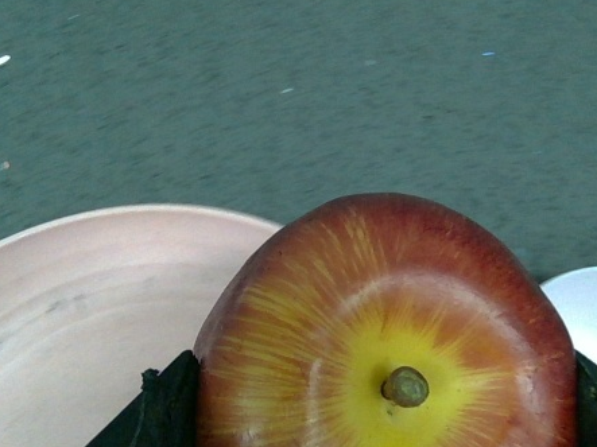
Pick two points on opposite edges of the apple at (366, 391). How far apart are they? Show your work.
Physical size ≈ 6.5 cm
Endpoints: (198, 391), (576, 391)
Size in the image = 576 - 198 = 378 px
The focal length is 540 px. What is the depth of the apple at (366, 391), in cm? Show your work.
Depth = focal length * physical size / size in the image = 540 * 6.5 / 378 = 9.3 cm
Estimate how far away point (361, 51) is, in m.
0.298
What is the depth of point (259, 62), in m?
0.284
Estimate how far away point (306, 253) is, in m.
0.093
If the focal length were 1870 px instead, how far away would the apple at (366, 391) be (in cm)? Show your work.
Depth = focal length * physical size / size in the image = 1870 * 6.5 / 378 = 32.2 cm
